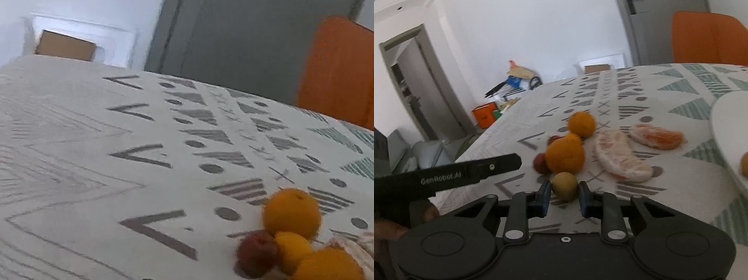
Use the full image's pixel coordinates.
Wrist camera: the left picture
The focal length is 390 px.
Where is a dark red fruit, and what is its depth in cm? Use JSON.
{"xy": [255, 255], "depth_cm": 21.9}
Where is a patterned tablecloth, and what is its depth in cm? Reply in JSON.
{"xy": [24, 182], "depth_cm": 21.8}
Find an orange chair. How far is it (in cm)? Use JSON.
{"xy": [373, 83], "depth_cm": 84.8}
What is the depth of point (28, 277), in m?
0.164
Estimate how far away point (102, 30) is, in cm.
148.2
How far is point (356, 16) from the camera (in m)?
1.671
